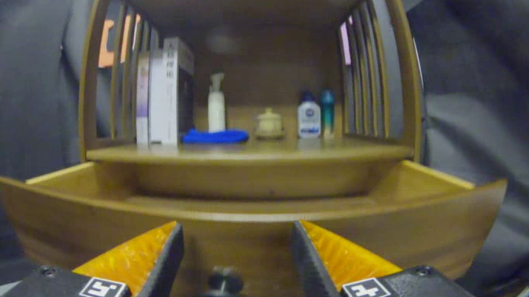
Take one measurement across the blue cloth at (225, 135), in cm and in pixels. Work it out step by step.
True size ≈ 14.8 cm
Edge pixels: (183, 137), (248, 135)
Size in the image = √((248 - 183)² + (137 - 135)²) = 65 px
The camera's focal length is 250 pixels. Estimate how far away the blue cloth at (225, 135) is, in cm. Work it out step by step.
Distance = focal length × true size / size in the image = 250 × 14.8 / 65 = 56.9 cm
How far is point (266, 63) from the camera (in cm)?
69.4
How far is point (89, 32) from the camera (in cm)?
35.2
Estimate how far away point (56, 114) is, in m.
1.024
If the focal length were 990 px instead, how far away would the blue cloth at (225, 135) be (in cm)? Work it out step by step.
Distance = focal length × true size / size in the image = 990 × 14.8 / 65 = 225.4 cm
